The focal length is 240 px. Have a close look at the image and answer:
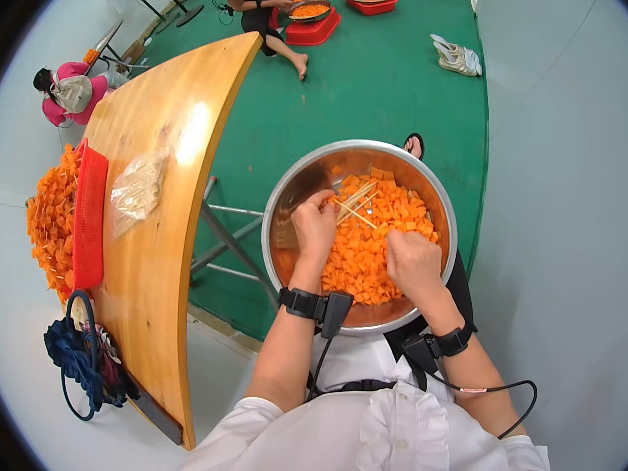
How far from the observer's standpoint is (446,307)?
11.01 inches

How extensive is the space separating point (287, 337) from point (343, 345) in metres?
0.119

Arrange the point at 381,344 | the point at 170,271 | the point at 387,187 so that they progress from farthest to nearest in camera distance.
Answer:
the point at 387,187
the point at 381,344
the point at 170,271

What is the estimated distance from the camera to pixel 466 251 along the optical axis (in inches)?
33.33

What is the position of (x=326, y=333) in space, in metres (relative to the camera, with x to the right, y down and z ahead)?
(0.016, 0.139, 0.323)

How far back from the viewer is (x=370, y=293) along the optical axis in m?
0.397

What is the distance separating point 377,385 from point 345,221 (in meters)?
0.277

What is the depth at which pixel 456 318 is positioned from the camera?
0.274 m

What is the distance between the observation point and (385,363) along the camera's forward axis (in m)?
0.315

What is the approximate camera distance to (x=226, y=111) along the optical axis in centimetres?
29.2

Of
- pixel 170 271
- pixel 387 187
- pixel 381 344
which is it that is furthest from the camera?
pixel 387 187

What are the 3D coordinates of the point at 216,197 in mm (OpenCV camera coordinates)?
(-484, -187, 1122)

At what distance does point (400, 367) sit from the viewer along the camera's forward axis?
1.009 ft

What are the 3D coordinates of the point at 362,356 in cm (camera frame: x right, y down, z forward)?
(7.0, 18.5, 33.0)

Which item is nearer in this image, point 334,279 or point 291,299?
point 291,299

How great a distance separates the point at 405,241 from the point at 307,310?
15.8 centimetres

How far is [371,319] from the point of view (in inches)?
16.57

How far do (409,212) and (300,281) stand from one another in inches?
8.13

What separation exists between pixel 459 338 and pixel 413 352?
70 millimetres

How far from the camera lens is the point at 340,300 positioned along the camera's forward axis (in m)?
0.319

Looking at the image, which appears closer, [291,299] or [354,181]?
[291,299]

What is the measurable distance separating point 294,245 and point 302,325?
139 millimetres

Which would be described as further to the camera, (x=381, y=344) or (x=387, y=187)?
(x=387, y=187)
